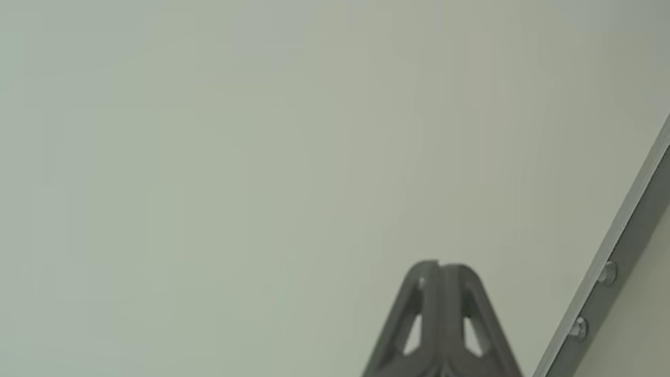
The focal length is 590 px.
I need to know which of point (x=620, y=350) and point (x=422, y=56) is farther from the camera.
point (x=620, y=350)

Point (x=124, y=300) nearer to the lens than point (x=493, y=83)? Yes or no?
no

How far into the scene is point (x=140, y=88), counting from the camera?
62.8 cm

Determine whether point (x=201, y=146) is positioned at a distance of less than 30 cm from the camera. Yes or no?
no

how far point (x=201, y=146) from point (x=124, y=300)
22.8 cm

What's the camera depth reading for point (x=179, y=238)?
70.7 cm

Between point (x=179, y=238) and point (x=493, y=83), how far is it?
40.0 cm

